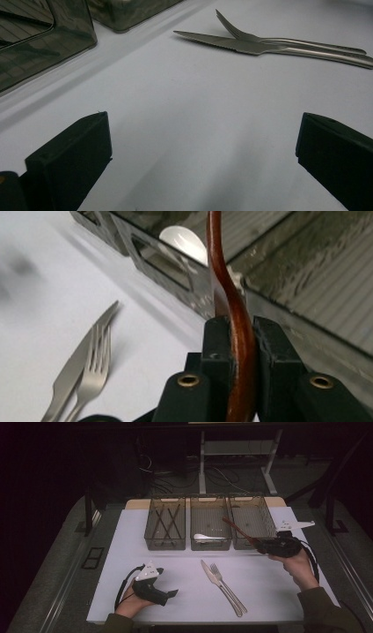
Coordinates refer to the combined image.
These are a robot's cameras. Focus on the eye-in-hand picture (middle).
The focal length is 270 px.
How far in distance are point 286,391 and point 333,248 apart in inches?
9.44

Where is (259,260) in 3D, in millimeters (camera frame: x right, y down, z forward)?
(56, -43, 203)

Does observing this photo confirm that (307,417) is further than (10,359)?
No

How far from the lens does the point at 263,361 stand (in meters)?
0.076

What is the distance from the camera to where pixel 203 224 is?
1.144 feet

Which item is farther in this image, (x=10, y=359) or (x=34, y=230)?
(x=34, y=230)

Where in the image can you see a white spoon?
[182, 242]

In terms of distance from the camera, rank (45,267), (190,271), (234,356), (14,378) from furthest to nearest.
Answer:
(45,267) > (14,378) > (190,271) > (234,356)

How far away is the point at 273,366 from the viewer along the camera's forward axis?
69mm

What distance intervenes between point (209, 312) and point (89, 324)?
12.7cm

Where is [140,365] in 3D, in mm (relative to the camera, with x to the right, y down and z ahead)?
(-39, 42, 238)

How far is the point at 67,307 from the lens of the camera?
1.007 feet

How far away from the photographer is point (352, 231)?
0.267 metres

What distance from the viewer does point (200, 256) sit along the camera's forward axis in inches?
11.63

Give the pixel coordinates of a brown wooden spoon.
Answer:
[215, 245]

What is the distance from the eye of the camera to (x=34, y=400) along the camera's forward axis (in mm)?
240

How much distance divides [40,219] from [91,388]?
0.349 metres

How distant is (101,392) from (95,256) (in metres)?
0.195

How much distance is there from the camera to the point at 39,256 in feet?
1.266
